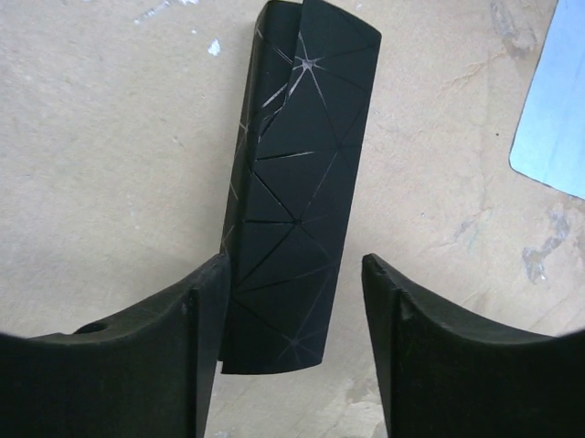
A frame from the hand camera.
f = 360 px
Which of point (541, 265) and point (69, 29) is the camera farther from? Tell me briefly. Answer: Looks like point (541, 265).
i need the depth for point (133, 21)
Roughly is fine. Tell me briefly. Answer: 15cm or so.
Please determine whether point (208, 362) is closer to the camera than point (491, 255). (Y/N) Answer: Y
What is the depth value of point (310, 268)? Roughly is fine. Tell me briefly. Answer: Close to 16cm.
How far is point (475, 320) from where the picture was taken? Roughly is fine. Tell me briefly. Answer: 8cm from the camera.
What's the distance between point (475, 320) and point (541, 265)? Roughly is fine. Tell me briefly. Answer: The distance is about 25cm.
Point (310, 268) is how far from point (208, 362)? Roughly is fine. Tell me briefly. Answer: roughly 6cm
